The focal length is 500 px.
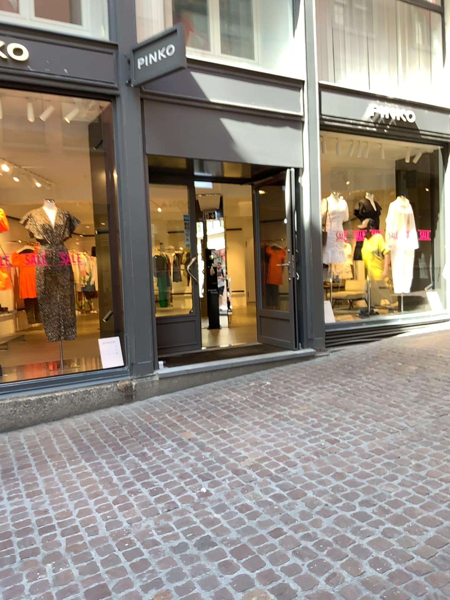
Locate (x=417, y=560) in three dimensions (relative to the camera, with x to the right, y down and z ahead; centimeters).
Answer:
(82, 112, 215)

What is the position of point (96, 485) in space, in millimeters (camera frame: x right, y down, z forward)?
(-823, 1185, 3186)

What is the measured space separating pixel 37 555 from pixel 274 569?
47.0 inches

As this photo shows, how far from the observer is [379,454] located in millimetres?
3201

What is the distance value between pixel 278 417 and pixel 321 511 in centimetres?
152

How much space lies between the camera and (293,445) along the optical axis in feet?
11.5

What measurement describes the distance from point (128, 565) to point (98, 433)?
1905mm

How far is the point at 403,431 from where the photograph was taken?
3.54 meters

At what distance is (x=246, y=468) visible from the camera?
3.21m

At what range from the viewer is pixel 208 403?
4.71 metres

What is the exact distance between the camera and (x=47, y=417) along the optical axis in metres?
4.56

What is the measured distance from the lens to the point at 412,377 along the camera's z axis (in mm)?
4754

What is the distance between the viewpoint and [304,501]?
2717 mm

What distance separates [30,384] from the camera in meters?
4.86

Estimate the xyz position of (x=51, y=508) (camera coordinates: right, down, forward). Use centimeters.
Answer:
(-102, 123, 294)

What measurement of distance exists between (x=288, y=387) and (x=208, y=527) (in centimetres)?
252
